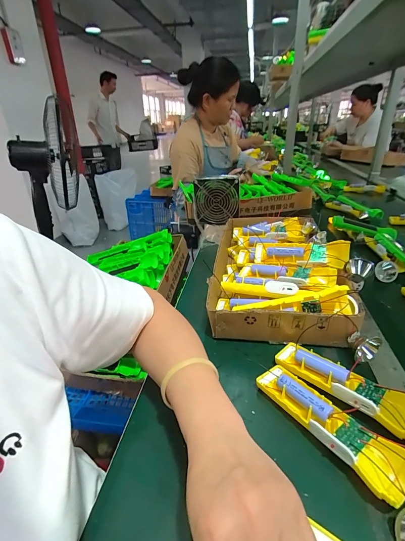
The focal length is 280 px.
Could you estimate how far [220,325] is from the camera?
1.378ft

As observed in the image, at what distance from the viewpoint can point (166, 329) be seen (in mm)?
336

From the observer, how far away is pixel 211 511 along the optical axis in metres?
0.170

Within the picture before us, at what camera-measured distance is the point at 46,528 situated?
0.581ft

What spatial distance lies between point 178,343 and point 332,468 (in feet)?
0.646

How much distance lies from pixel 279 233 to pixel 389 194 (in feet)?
2.876

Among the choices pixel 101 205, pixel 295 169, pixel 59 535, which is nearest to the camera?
pixel 59 535

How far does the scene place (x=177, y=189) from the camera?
4.056 feet

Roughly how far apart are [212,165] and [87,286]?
3.735 feet

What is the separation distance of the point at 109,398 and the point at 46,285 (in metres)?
0.455

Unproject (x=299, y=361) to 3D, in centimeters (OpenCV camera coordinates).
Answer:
(12.7, 12.0, 37.2)

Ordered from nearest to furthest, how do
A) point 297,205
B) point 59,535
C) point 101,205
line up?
point 59,535 → point 297,205 → point 101,205

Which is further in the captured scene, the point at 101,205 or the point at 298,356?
the point at 101,205

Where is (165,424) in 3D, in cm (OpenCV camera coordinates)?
(-4.2, 17.6, 32.4)

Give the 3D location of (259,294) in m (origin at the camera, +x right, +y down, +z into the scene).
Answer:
(0.092, 0.039, 0.460)

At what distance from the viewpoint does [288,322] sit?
395mm

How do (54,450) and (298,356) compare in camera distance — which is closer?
(54,450)

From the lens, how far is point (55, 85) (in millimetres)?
2283

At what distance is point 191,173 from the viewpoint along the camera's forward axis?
3.973 feet

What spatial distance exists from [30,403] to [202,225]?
2.084ft

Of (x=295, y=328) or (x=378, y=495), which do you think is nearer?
(x=378, y=495)

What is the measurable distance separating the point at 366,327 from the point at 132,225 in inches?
71.46

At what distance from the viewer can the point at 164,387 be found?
0.284 meters
